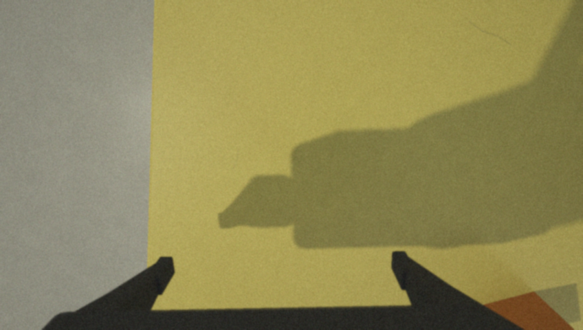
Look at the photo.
Prompt: What distance separates the spot at (188, 101) from the camera?
Response: Roughly 0.17 m.

Prompt: From this vantage point, how far off is the spot at (263, 52)?
Response: Roughly 0.16 m.

Prompt: what is distance of the spot at (496, 170) to the camera
Response: Roughly 0.18 m.

Prompt: Please tell me the depth of the spot at (224, 47) as seen from the camera.
Response: Roughly 0.16 m.

Prompt: For the log: distance between the spot at (559, 144) and the spot at (188, 101)?
Response: Roughly 0.19 m.

Prompt: Please compute the straight-line distance between the spot at (496, 170) and the spot at (263, 52).
Response: Roughly 0.13 m.

